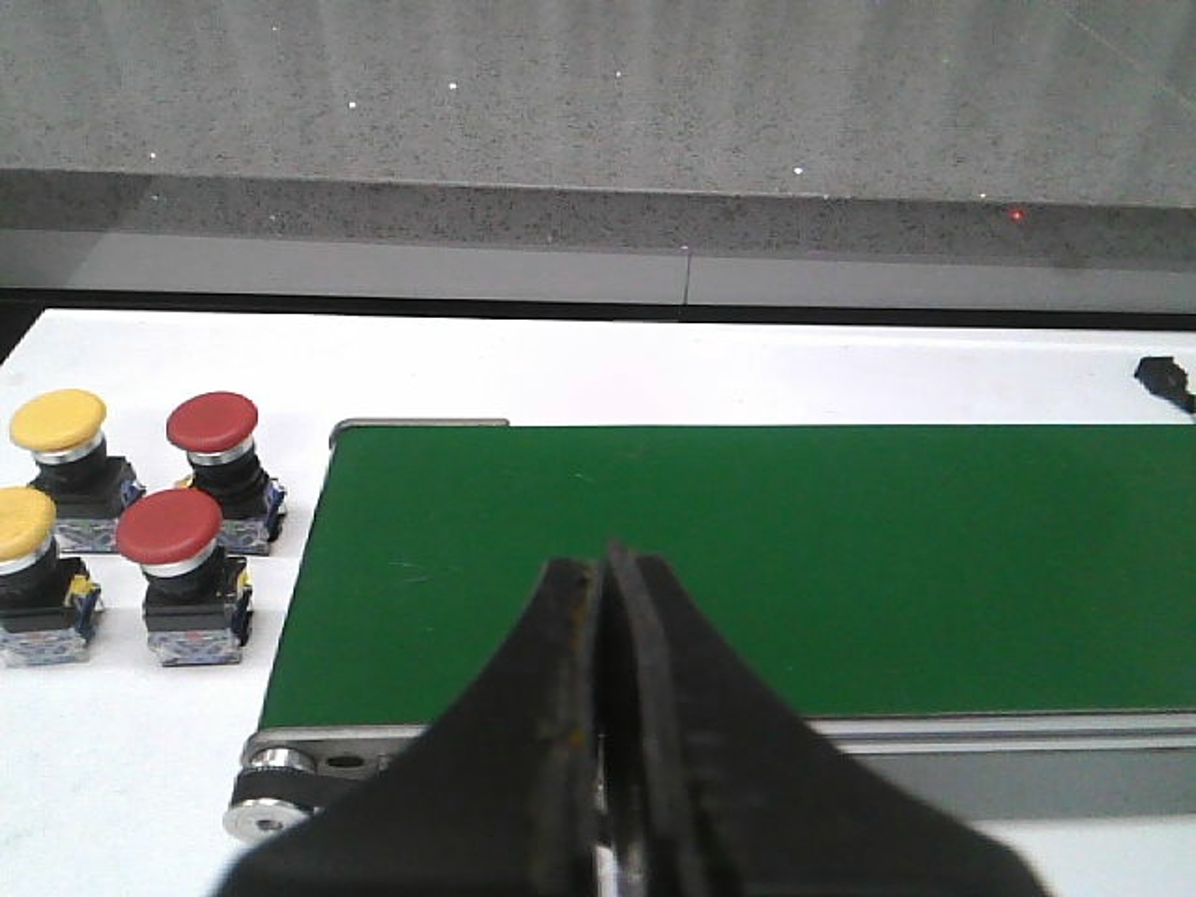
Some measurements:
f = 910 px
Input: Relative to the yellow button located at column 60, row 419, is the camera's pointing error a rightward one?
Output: Yes
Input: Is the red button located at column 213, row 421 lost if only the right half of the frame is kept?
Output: Yes
